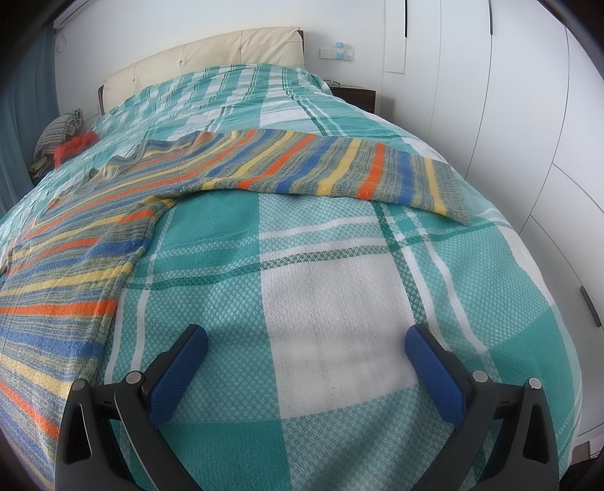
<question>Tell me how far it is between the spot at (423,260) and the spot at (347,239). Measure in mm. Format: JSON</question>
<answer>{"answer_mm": 46}</answer>
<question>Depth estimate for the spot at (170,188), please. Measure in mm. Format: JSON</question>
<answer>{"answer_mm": 179}</answer>
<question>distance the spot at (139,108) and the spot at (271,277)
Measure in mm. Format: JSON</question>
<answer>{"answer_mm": 1666}</answer>
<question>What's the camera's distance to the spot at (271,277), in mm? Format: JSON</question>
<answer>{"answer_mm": 118}</answer>
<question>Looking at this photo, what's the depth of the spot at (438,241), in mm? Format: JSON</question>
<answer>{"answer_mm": 131}</answer>
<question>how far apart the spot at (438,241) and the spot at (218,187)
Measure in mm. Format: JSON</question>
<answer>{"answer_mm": 171}</answer>
